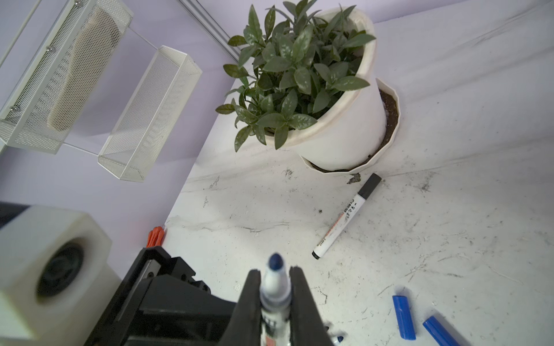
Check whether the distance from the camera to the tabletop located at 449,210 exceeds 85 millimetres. yep
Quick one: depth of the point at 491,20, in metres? ~0.246 metres
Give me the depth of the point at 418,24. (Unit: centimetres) ~30.8 centimetres
